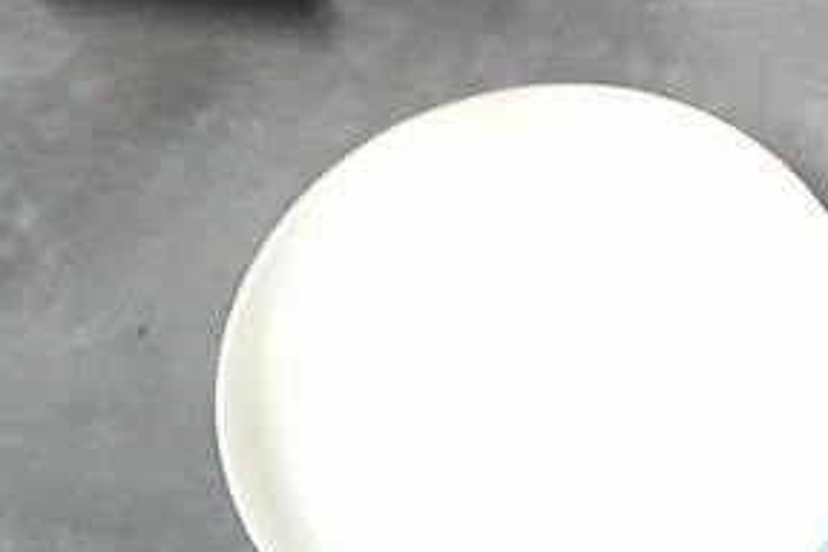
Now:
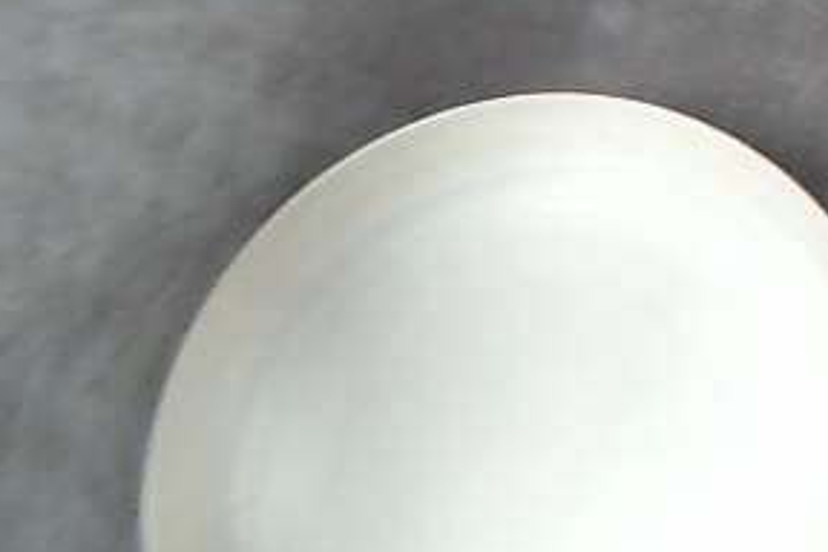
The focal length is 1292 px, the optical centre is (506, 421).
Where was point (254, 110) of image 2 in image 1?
out of view
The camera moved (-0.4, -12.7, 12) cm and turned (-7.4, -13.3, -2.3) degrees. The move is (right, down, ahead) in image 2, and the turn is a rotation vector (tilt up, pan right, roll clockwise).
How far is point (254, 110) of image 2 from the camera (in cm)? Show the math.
Match in image 1: out of view, so can't triangulate
Estimated depth ≈ 44.7 cm
